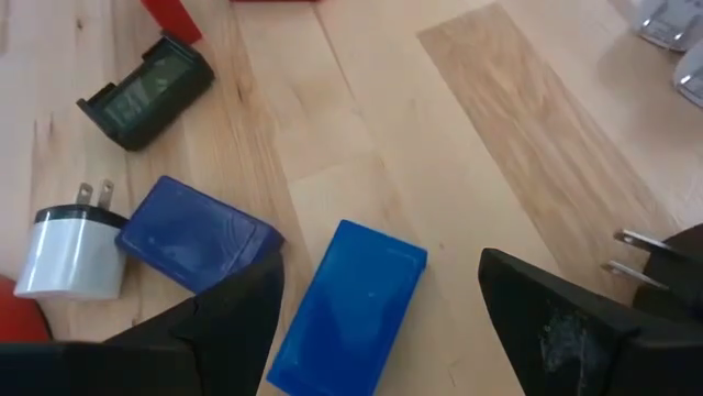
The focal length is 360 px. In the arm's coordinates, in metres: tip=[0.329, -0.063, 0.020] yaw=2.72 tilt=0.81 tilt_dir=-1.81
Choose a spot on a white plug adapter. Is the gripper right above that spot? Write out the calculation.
White plug adapter: pixel (68, 251)
Spot straight below the gripper: (391, 275)
Offset right in the picture ~ -0.120 m
Offset up in the picture ~ 0.011 m
Picture right, in the arm's axes = (cos(yaw), sin(yaw)) = (cos(2.72), sin(2.72)) = (-0.912, 0.409)
Picture up, in the arm's axes = (-sin(yaw), cos(yaw)) = (-0.409, -0.912)
Move = offset right * picture right + offset up * picture up = -0.120 * (-0.912, 0.409) + 0.011 * (-0.409, -0.912) = (0.105, -0.059) m
Goal = tip + move = (0.329, -0.063) + (0.105, -0.059) = (0.434, -0.122) m
Length of the move = sqrt(0.105**2 + (-0.059)**2) = 0.120 m
Lined up (within 0.02 m)? 0.120 >= 0.02, so no
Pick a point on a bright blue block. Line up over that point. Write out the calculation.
Bright blue block: pixel (349, 308)
Spot straight below the gripper: (391, 275)
Offset right in the picture ~ -0.015 m
Offset up in the picture ~ -0.011 m
Picture right, in the arm's axes = (cos(yaw), sin(yaw)) = (cos(2.72), sin(2.72)) = (-0.912, 0.409)
Picture up, in the arm's axes = (-sin(yaw), cos(yaw)) = (-0.409, -0.912)
Move = offset right * picture right + offset up * picture up = -0.015 * (-0.912, 0.409) + (-0.011) * (-0.409, -0.912) = (0.018, 0.004) m
Goal = tip + move = (0.329, -0.063) + (0.018, 0.004) = (0.347, -0.059) m
Length of the move = sqrt(0.018**2 + 0.004**2) = 0.018 m
Lined up already (within 0.02 m)? 0.018 < 0.02, so yes
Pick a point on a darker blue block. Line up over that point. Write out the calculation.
Darker blue block: pixel (196, 234)
Spot straight below the gripper: (391, 275)
Offset right in the picture ~ -0.077 m
Offset up in the picture ~ 0.019 m
Picture right, in the arm's axes = (cos(yaw), sin(yaw)) = (cos(2.72), sin(2.72)) = (-0.912, 0.409)
Picture up, in the arm's axes = (-sin(yaw), cos(yaw)) = (-0.409, -0.912)
Move = offset right * picture right + offset up * picture up = -0.077 * (-0.912, 0.409) + 0.019 * (-0.409, -0.912) = (0.062, -0.049) m
Goal = tip + move = (0.329, -0.063) + (0.062, -0.049) = (0.391, -0.112) m
Length of the move = sqrt(0.062**2 + (-0.049)**2) = 0.079 m
Lined up already (within 0.02 m)? 0.079 >= 0.02, so no
